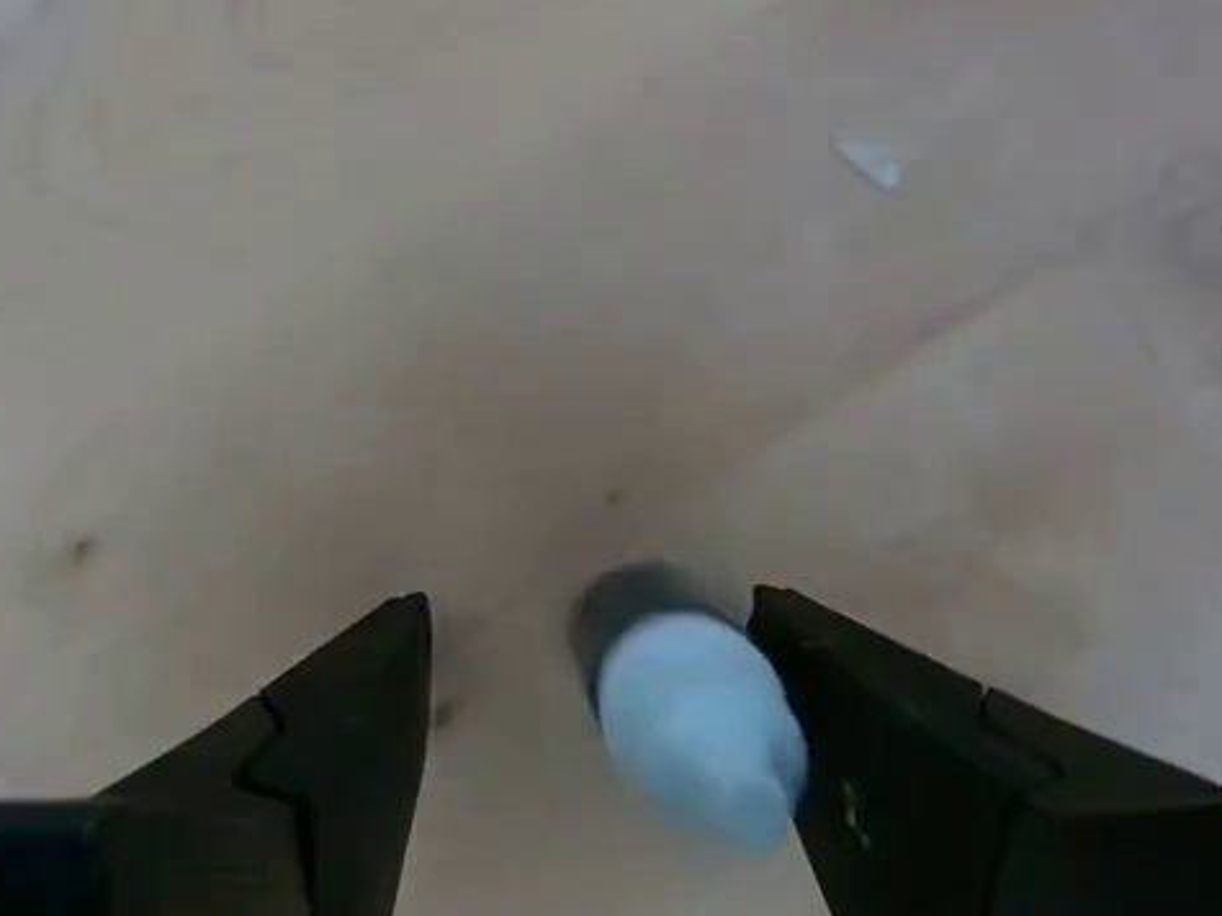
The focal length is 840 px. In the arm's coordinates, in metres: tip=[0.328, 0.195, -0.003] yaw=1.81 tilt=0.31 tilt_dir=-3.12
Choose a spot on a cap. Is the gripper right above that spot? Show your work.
Cap: pixel (708, 742)
Where the gripper would land: (582, 612)
Error right in the image ≈ 0.006 m
Error up in the image ≈ -0.004 m
Image right, in the arm's axes = (cos(yaw), sin(yaw)) = (cos(1.81), sin(1.81)) = (-0.237, 0.972)
Image up, in the arm's axes = (-sin(yaw), cos(yaw)) = (-0.972, -0.237)
Move = error right × image right + error up × image up = 0.006 × (-0.237, 0.972) + (-0.004) × (-0.972, -0.237) = (0.002, 0.007) m
Goal = tip + move = (0.328, 0.195) + (0.002, 0.007) = (0.330, 0.202) m
Distance to move = √(0.002² + 0.007²) = 0.007 m
Lined up (within 0.02 m)? 0.007 < 0.02, so yes
